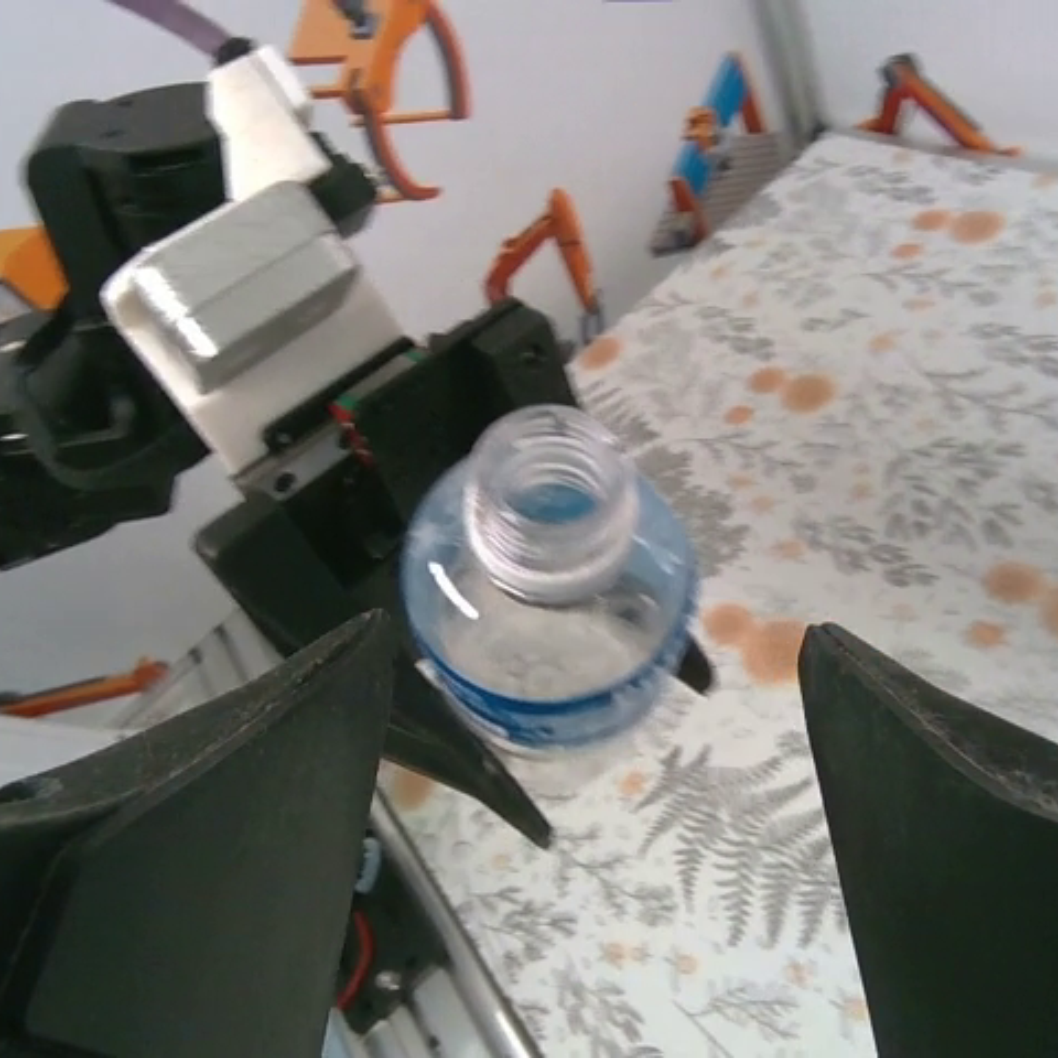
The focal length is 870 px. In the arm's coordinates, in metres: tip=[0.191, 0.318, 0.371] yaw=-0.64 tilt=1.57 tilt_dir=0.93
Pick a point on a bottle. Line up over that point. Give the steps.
Bottle: at (549, 574)
Going straight down, the gripper lands at: (910, 1024)
Error right in the image: about -0.009 m
Error up in the image: about 0.013 m
Image right, in the arm's axes = (cos(yaw), sin(yaw)) = (cos(-0.64), sin(-0.64)) = (0.802, -0.597)
Image up, in the arm's axes = (-sin(yaw), cos(yaw)) = (0.597, 0.802)
Move = error right * image right + error up * image up = -0.009 * (0.802, -0.597) + 0.013 * (0.597, 0.802) = (0.001, 0.016) m
Target = tip + move = (0.191, 0.318) + (0.001, 0.016) = (0.192, 0.334) m
Distance to move = sqrt(0.001^2 + 0.016^2) = 0.016 m
Already lined up (within 0.02 m)? 0.016 < 0.02, so yes
